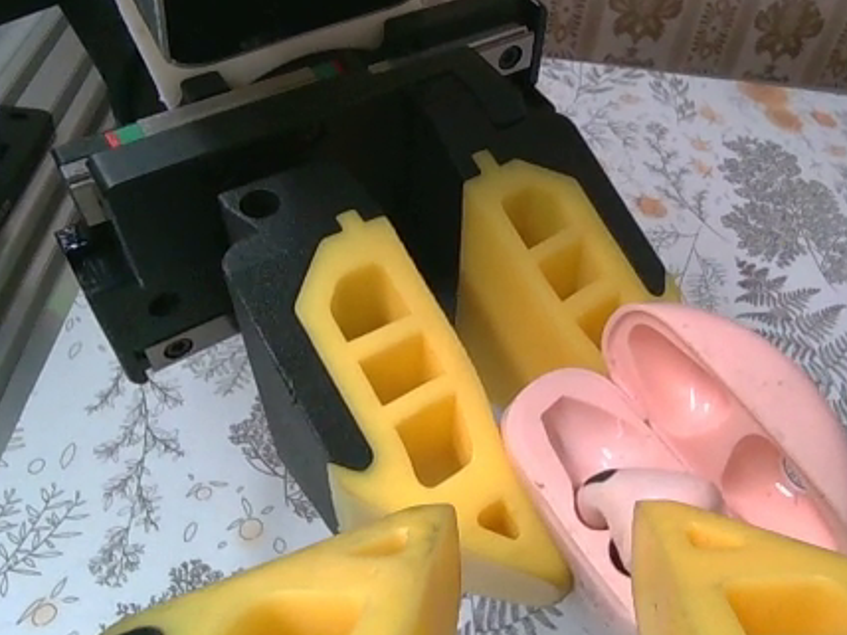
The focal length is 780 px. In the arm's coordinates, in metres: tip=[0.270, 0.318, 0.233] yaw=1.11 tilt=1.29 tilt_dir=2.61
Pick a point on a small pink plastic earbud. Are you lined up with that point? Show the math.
Small pink plastic earbud: at (608, 497)
Spot straight below the gripper: (520, 602)
Gap right in the picture: about 0.009 m
Gap up in the picture: about 0.010 m
Picture right, in the arm's axes = (cos(yaw), sin(yaw)) = (cos(1.11), sin(1.11)) = (0.445, 0.896)
Picture up, in the arm's axes = (-sin(yaw), cos(yaw)) = (-0.896, 0.445)
Move = gap right * picture right + gap up * picture up = 0.009 * (0.445, 0.896) + 0.010 * (-0.896, 0.445) = (-0.005, 0.013) m
Goal = tip + move = (0.270, 0.318) + (-0.005, 0.013) = (0.265, 0.331) m
Length of the move = sqrt((-0.005)^2 + 0.013^2) = 0.014 m
Lined up (within 0.02 m)? 0.014 < 0.02, so yes
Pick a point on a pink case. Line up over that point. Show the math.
Pink case: at (701, 398)
Spot straight below the gripper: (520, 602)
Gap right in the picture: about 0.022 m
Gap up in the picture: about 0.023 m
Picture right, in the arm's axes = (cos(yaw), sin(yaw)) = (cos(1.11), sin(1.11)) = (0.445, 0.896)
Picture up, in the arm's axes = (-sin(yaw), cos(yaw)) = (-0.896, 0.445)
Move = gap right * picture right + gap up * picture up = 0.022 * (0.445, 0.896) + 0.023 * (-0.896, 0.445) = (-0.011, 0.030) m
Goal = tip + move = (0.270, 0.318) + (-0.011, 0.030) = (0.259, 0.348) m
Length of the move = sqrt((-0.011)^2 + 0.030^2) = 0.032 m
Lined up already (within 0.02 m)? 0.032 >= 0.02, so no
